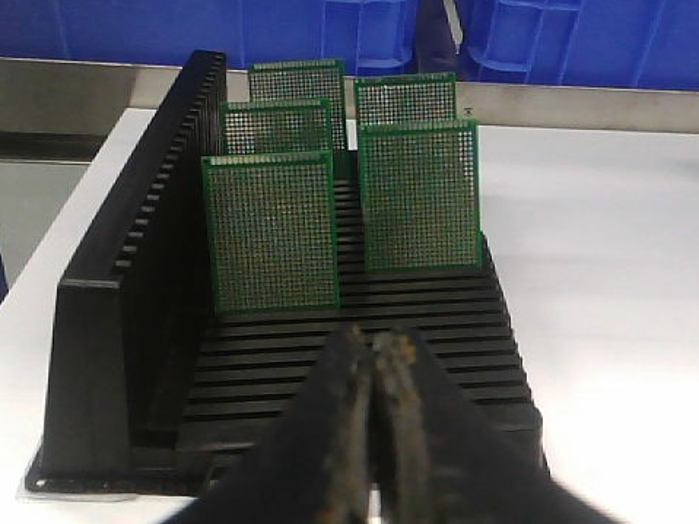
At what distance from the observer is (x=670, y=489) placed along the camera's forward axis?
0.998 ft

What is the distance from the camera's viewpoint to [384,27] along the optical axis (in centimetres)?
55.8

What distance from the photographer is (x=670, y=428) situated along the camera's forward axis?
0.33m

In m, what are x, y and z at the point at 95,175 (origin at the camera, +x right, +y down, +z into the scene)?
(-0.171, -0.058, 0.487)

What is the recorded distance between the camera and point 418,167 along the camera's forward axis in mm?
356

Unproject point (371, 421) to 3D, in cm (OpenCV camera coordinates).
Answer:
(0.3, 2.4, 11.1)

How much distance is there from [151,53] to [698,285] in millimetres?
432

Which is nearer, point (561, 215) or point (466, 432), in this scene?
point (466, 432)

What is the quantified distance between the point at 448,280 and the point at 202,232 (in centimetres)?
12.9

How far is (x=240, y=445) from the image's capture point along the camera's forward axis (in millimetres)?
283

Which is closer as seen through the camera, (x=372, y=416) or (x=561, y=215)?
(x=372, y=416)

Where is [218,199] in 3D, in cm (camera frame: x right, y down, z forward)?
(-6.1, -2.9, 33.3)

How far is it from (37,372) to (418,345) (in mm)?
278

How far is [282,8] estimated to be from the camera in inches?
21.41

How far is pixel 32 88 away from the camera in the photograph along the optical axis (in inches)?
22.50

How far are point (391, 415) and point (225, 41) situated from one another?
514 millimetres

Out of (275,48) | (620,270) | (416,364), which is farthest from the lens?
(275,48)

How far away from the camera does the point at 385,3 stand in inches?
21.40

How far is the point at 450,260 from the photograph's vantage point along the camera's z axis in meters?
0.37

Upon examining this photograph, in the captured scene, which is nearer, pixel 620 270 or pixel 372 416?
pixel 372 416

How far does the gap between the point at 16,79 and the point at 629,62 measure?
19.51 inches

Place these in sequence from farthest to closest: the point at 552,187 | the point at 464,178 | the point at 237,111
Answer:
the point at 552,187
the point at 237,111
the point at 464,178

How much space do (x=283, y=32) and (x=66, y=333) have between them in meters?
0.37
